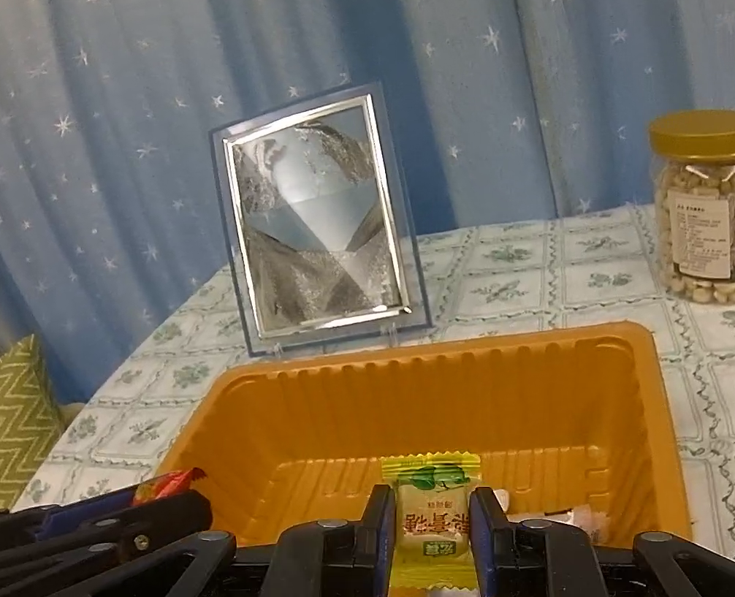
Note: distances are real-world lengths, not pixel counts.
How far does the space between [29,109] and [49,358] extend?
56.7 centimetres

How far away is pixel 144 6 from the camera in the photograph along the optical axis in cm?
66.9

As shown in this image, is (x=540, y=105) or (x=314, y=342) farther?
(x=540, y=105)

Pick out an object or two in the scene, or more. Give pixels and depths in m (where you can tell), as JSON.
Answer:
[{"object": "blue star-speckled curtain", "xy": [141, 45], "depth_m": 0.703}, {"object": "gold-lidded clear jar", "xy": [710, 205]}]

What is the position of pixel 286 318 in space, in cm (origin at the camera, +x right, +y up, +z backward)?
(-7.2, -1.7, -48.5)

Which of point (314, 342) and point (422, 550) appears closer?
point (422, 550)

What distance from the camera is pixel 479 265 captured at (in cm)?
55.4

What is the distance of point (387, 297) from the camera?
1.485ft

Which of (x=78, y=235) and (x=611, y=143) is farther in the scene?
(x=78, y=235)

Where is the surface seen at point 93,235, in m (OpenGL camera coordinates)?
(-0.487, 0.122, -0.881)

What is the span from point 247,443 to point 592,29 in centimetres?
58.4

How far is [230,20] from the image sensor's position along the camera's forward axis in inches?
26.21

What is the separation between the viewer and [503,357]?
28.7 cm

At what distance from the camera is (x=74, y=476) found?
432 mm

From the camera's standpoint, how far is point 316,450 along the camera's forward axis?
35.2cm

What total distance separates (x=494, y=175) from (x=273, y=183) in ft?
0.92

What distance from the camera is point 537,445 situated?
0.972 ft

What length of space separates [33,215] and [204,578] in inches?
44.62
